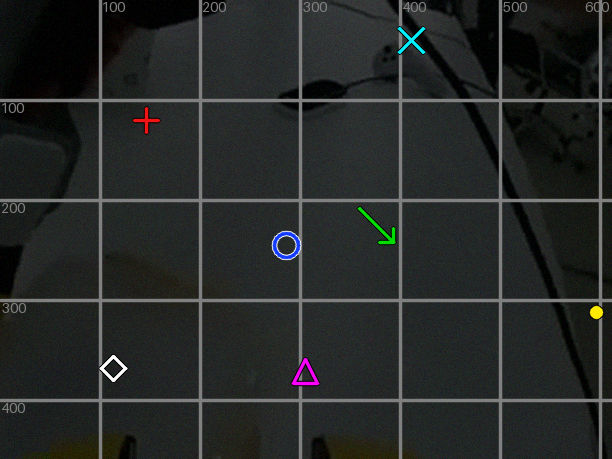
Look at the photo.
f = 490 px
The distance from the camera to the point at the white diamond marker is 9.7 in.
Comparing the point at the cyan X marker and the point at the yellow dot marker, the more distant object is the point at the yellow dot marker.
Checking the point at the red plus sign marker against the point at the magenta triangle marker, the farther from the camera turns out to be the point at the red plus sign marker.
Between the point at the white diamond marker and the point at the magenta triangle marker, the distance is 4.3 in.
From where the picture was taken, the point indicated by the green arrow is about 15.1 in away.
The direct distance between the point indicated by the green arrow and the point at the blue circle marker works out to 3.5 in.
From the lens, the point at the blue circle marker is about 14.2 in away.
